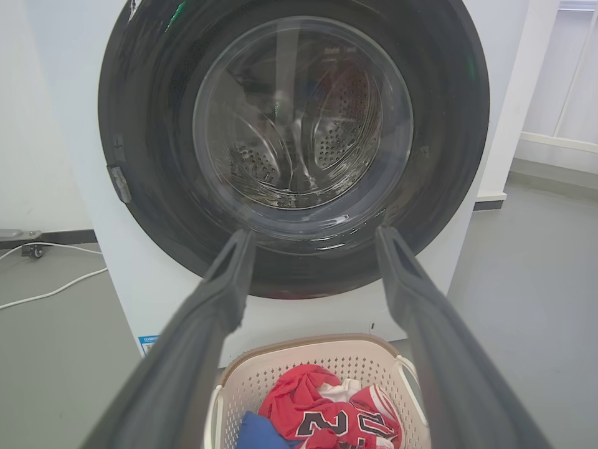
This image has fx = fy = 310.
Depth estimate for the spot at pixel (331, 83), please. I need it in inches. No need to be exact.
17 inches.
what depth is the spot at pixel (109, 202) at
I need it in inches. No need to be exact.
17 inches.
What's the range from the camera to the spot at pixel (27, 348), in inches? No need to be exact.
29 inches.
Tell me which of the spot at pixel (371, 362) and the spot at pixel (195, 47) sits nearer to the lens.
The spot at pixel (195, 47).
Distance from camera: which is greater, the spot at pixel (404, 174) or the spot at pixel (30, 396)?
The spot at pixel (30, 396).
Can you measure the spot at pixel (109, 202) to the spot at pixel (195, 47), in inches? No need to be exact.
9 inches.
